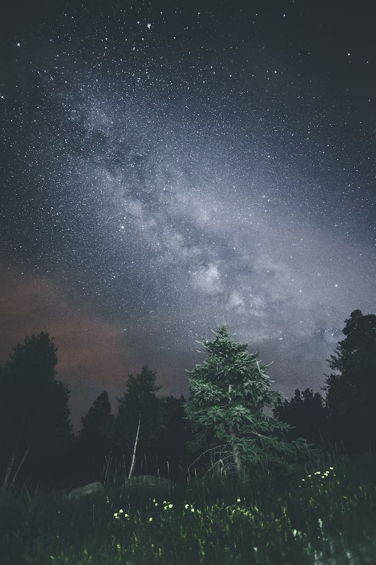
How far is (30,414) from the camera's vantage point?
74.5ft

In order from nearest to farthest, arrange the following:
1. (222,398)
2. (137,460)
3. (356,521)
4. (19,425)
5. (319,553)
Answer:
(319,553) < (356,521) < (222,398) < (19,425) < (137,460)

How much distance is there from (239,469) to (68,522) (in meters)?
8.55

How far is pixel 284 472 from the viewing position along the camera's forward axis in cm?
1199

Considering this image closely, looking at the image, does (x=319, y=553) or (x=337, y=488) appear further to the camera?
(x=337, y=488)

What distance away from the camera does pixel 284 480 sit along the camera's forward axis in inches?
281

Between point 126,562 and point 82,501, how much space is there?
12.8ft

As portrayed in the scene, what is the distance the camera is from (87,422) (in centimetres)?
5878

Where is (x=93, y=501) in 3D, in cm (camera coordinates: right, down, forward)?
(-198, 460, 685)

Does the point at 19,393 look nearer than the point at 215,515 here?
No

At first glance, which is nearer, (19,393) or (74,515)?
(74,515)

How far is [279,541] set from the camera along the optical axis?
3580mm

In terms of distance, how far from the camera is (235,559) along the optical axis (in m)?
3.22

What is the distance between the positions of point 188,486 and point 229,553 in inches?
161

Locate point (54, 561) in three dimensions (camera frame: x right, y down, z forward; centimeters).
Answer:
(-161, 336, 392)

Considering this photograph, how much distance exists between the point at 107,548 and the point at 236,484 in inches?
150

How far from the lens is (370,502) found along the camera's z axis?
172 inches

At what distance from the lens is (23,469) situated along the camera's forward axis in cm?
2889

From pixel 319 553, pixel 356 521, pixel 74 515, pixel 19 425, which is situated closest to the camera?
pixel 319 553

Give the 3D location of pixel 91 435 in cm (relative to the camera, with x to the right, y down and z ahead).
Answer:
(-1615, 2569, 5447)

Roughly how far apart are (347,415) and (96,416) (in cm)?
4381

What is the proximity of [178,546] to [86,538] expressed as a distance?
1672mm

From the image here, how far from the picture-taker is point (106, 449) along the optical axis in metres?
41.3
